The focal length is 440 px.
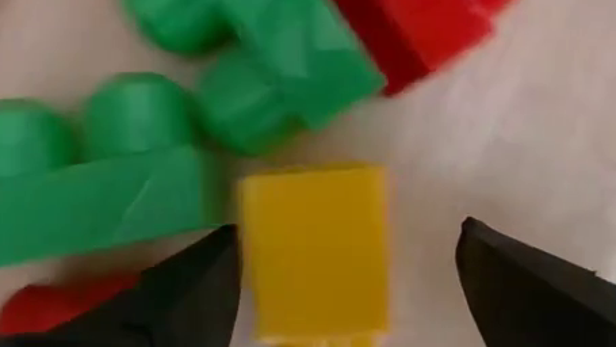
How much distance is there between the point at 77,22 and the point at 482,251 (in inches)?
4.73

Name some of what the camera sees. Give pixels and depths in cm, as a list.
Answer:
- small yellow block (312, 252): 9.4 cm

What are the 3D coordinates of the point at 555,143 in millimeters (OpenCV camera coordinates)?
(71, -9, 124)

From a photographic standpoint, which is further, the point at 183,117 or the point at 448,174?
the point at 448,174

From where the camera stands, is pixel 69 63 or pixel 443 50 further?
pixel 69 63

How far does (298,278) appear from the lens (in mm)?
95

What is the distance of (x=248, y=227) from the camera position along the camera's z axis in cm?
9.5

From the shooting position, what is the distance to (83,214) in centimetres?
9.3

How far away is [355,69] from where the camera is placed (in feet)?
0.301

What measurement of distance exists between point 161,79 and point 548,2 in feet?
0.352

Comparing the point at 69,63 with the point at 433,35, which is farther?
the point at 69,63

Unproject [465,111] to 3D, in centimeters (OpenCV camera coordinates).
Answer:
(4.4, -1.7, 12.3)

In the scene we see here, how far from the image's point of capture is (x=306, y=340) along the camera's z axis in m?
0.096

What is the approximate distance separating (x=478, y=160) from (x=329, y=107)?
5.5cm

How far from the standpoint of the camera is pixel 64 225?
94mm

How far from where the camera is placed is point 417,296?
0.417 ft

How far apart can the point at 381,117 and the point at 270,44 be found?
44 mm

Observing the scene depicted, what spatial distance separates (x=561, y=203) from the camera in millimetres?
125
